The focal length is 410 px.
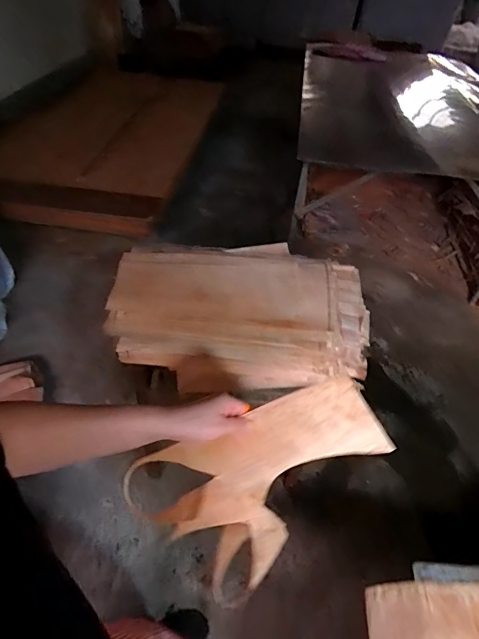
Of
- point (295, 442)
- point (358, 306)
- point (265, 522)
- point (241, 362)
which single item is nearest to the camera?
point (295, 442)

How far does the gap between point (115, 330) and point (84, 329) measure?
4.006 feet

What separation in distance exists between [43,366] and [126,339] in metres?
1.049

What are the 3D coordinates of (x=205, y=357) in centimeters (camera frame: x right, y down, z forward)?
(-8.4, 9.2, 100.6)

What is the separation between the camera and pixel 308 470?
1567 millimetres

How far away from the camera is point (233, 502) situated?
1.988 feet

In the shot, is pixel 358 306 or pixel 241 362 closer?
pixel 241 362

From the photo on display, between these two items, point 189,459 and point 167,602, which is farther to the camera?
point 167,602

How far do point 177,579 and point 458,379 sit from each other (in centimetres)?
192.3

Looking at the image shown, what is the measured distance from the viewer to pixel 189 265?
1203 mm

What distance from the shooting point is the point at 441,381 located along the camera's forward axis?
8.086 ft

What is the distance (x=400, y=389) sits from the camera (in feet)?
5.956

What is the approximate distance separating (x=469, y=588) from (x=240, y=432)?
1.557ft

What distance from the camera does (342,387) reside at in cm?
51.4

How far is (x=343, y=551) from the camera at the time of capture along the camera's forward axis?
4.335 ft

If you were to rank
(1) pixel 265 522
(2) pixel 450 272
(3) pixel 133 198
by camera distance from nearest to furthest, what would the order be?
(1) pixel 265 522 → (2) pixel 450 272 → (3) pixel 133 198

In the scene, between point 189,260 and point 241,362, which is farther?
point 189,260

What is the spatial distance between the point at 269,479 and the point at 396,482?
1.038 metres

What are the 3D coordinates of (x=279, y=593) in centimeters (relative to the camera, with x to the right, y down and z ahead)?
(12.8, 87.2, 129.8)

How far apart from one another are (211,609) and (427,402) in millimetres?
1202

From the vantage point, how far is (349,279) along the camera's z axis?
1238 millimetres

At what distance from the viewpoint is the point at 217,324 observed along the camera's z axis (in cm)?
103.2

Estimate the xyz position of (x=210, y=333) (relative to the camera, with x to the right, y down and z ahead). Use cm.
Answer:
(-7.3, 3.4, 102.5)
